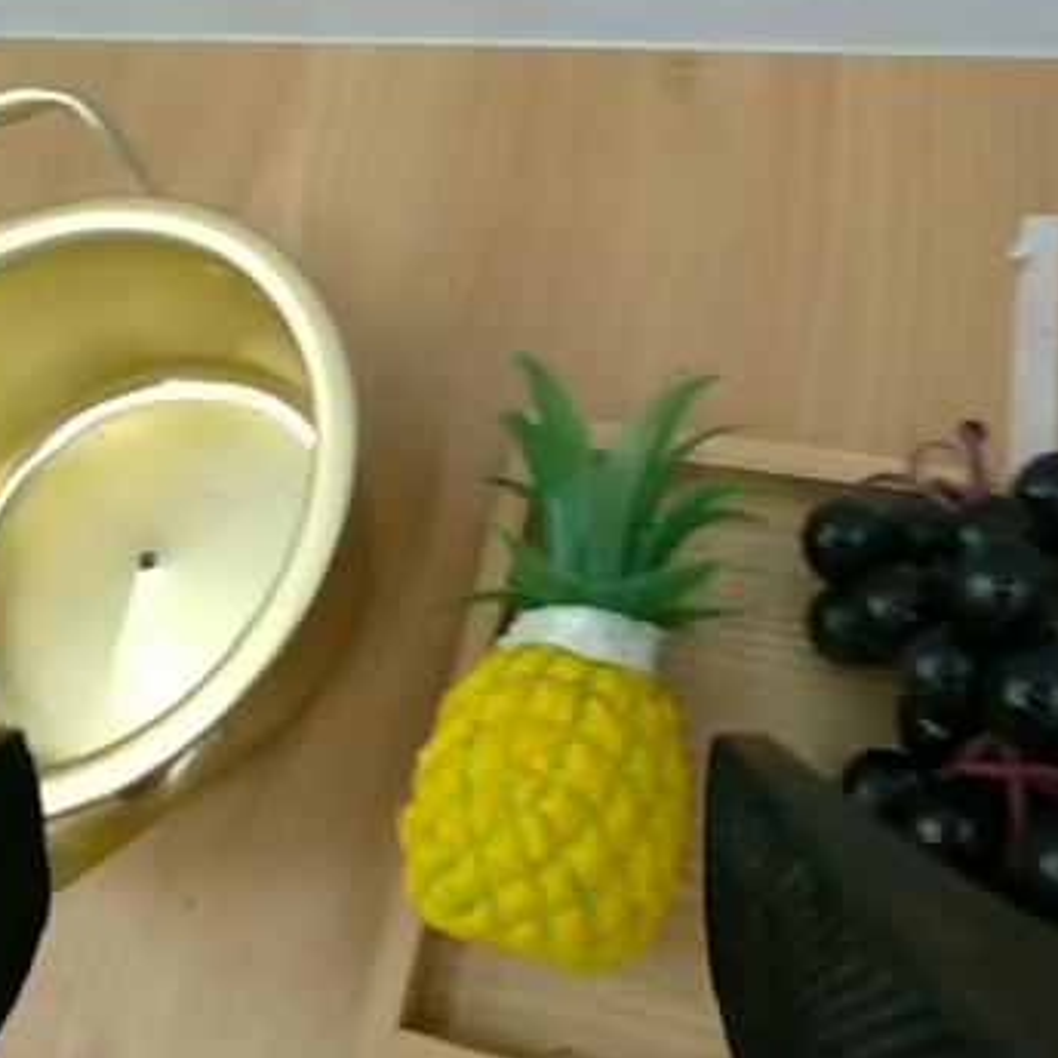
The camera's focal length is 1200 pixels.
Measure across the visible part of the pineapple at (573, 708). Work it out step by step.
Real size ≈ 11.9 cm
Endpoints: (514, 948), (649, 405)
Size in pixels = √((649 − 514)² + (948 − 405)²) = 560 px
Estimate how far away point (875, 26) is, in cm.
36.3
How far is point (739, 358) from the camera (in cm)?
33.8
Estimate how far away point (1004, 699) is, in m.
0.22
